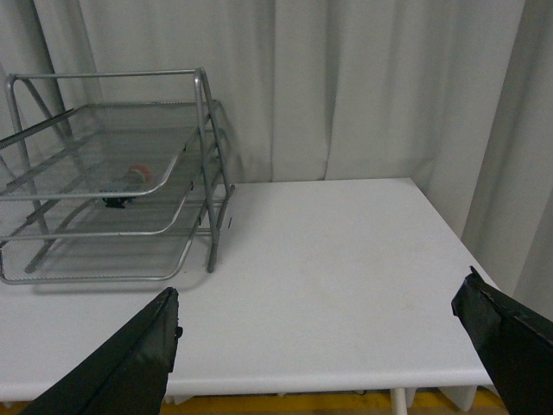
proximity winner the button at (136,173) vs the surface at (450,149):
button at (136,173)
distance camera to the surface at (383,329) (inches):
16
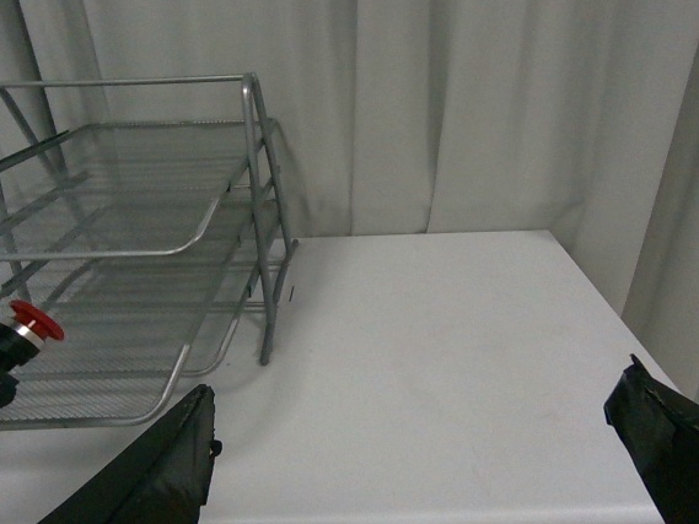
proximity winner the button at (32,323) vs the white table at (452,344):
button
distance camera to the grey curtain at (490,98) (inches):
25
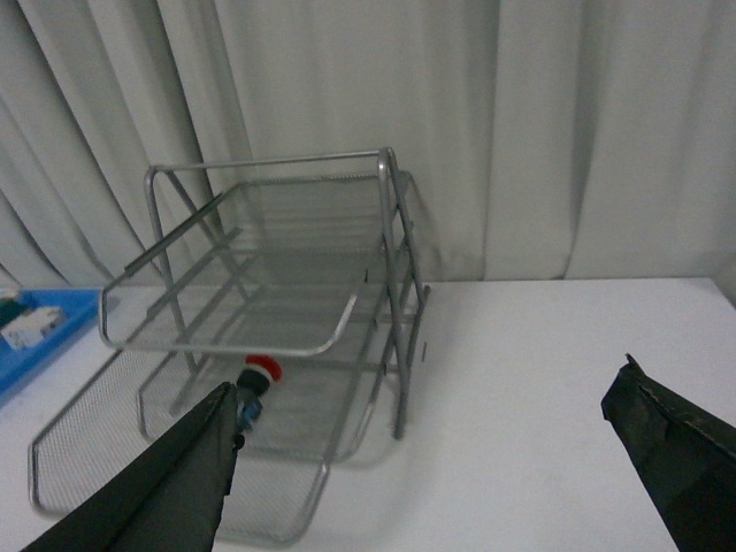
distance camera to the surface at (67,258) (inches):
32
